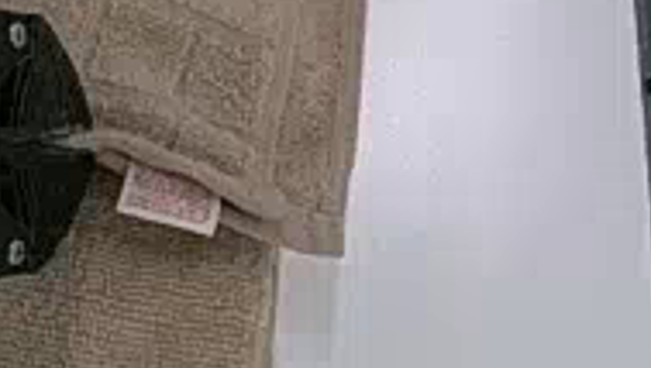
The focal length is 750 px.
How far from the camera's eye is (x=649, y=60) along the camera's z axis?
187.3 centimetres

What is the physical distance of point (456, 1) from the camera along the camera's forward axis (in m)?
0.328

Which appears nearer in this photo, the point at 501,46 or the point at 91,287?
the point at 91,287

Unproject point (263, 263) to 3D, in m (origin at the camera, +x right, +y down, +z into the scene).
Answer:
(-0.019, 0.025, 0.238)

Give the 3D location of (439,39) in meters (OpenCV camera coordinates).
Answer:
(0.048, -0.062, 0.315)

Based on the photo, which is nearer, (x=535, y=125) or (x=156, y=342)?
(x=156, y=342)

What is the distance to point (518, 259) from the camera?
0.304 m

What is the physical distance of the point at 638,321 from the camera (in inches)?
13.03

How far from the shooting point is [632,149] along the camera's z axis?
1.184ft

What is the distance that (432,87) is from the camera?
304mm

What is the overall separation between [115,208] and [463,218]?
0.138 metres

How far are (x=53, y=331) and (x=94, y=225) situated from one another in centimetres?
3.1

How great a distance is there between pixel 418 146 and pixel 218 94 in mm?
90

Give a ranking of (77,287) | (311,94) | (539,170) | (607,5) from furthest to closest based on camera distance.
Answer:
(607,5), (539,170), (311,94), (77,287)

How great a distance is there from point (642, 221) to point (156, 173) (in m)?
0.243

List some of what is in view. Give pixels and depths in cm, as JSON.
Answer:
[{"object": "small pale label", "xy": [167, 201], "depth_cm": 21.0}]

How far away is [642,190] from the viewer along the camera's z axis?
0.356 meters

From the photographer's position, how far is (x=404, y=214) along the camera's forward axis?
0.919 feet
